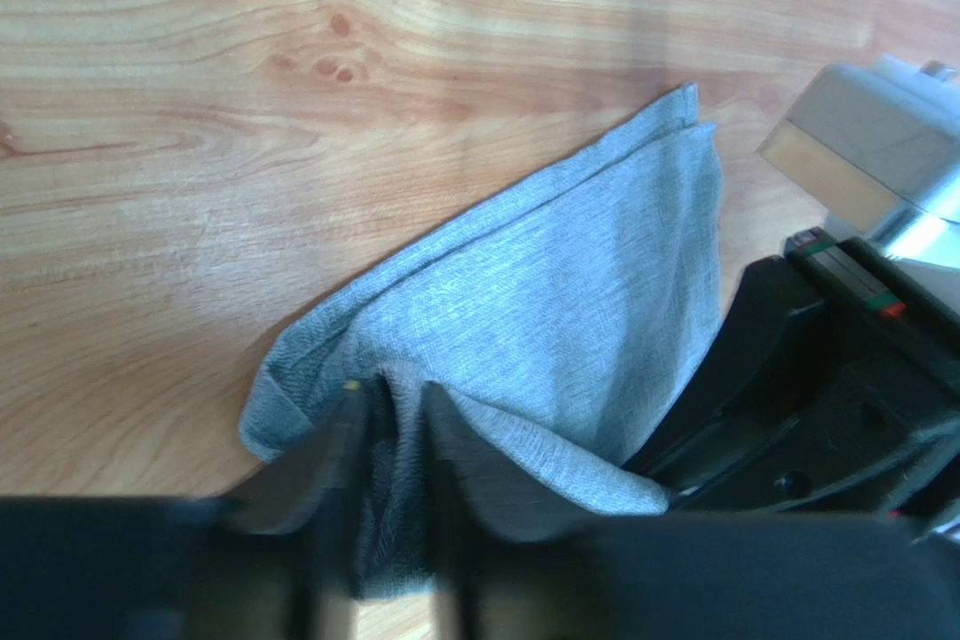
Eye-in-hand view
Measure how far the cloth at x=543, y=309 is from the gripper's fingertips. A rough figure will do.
The distance separating the cloth at x=543, y=309 from the fingertips is 7cm.
